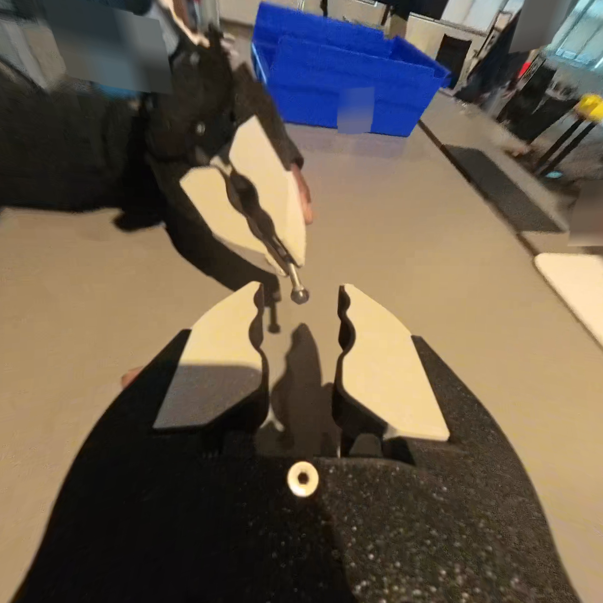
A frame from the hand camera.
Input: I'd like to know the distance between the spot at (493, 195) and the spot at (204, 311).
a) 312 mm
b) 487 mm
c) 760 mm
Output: b
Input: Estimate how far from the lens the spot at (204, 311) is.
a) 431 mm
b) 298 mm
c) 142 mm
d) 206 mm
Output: d
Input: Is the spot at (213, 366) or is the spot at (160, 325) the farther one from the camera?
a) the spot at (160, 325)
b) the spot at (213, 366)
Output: a
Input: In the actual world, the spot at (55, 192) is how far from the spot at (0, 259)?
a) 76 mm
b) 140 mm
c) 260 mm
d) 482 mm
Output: a
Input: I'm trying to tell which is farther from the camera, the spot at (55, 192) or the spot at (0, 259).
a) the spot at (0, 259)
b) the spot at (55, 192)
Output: b
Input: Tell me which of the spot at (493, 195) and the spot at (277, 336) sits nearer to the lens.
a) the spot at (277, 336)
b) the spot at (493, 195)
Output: a
